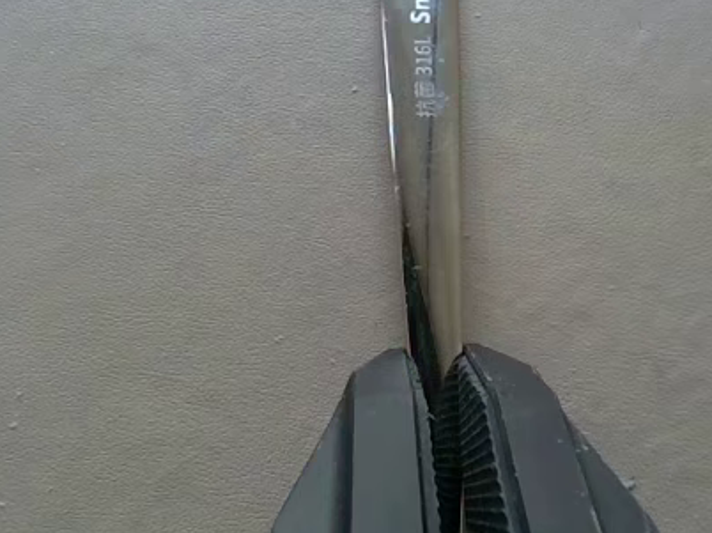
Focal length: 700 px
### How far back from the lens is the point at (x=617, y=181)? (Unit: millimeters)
109mm

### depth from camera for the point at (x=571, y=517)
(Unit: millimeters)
63mm

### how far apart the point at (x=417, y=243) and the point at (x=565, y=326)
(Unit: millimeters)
28mm

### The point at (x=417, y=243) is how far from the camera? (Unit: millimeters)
116mm

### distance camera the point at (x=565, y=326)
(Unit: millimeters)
103mm

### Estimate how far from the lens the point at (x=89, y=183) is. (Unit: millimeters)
117mm

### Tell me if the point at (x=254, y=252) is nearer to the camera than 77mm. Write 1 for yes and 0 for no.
0

